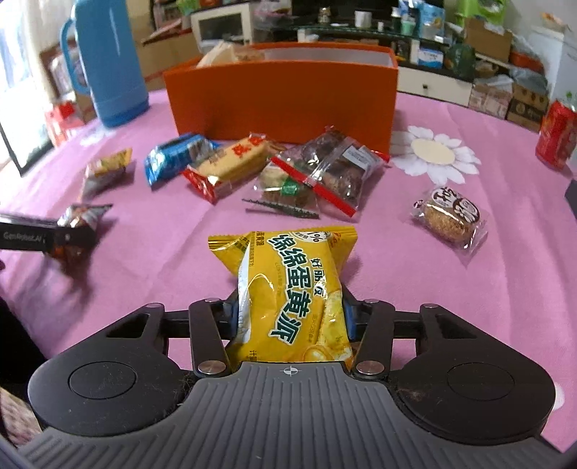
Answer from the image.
Which is the more distant of point x=207, y=210 and point x=330, y=277? Point x=207, y=210.
Which is the more distant of point x=83, y=336 and the red-edged biscuit bar at x=230, y=166? The red-edged biscuit bar at x=230, y=166.
Which is the more distant of the open orange rectangular box at x=281, y=98 and point x=268, y=257? The open orange rectangular box at x=281, y=98.
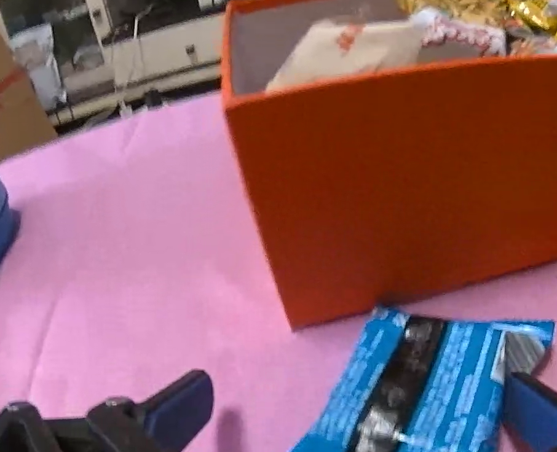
Which is the more distant of the orange box at x=498, y=164 and the table at x=129, y=250? The table.
Which is the more distant of point x=473, y=31 and the blue packet at x=406, y=404? Point x=473, y=31.
Which is the more distant of point x=396, y=214 and point x=119, y=75? Point x=119, y=75.
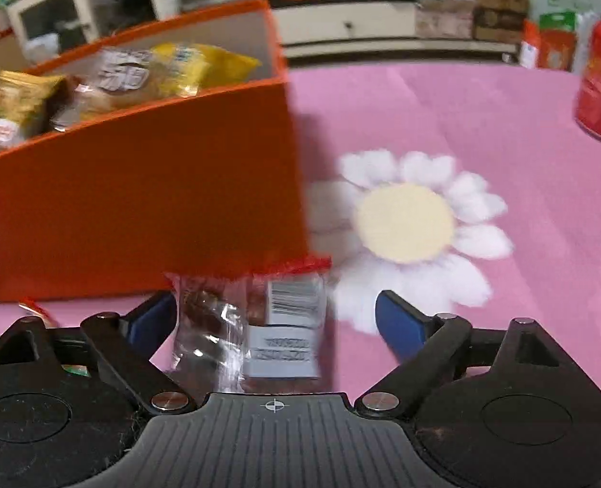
Which is the more distant of point x=396, y=34 and point x=544, y=319? Point x=396, y=34.
Which is the more distant of point x=303, y=205 and point x=569, y=176? Point x=569, y=176.
Which is the more distant of point x=297, y=274 and point x=471, y=111? Point x=471, y=111.
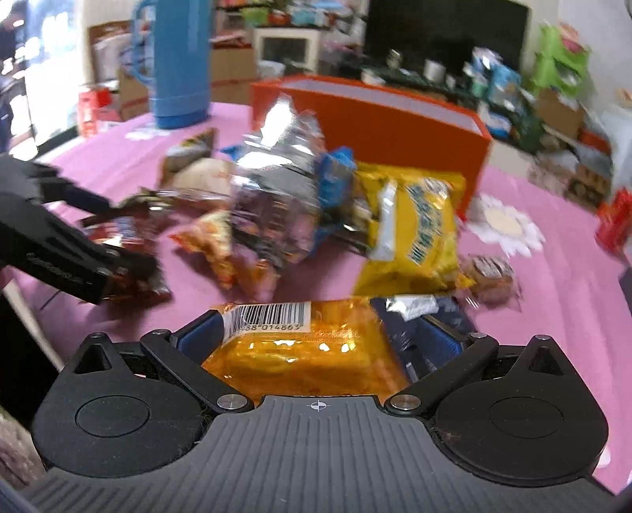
Which is the more distant of the white flower coaster at x=505, y=225 and the wrapped round pastry at x=490, y=276? The white flower coaster.
Which is the more distant of point x=163, y=57 and point x=511, y=113? Point x=511, y=113.
Which is the more distant of the yellow bag at x=415, y=229 and the silver bag at x=276, y=189? The yellow bag.
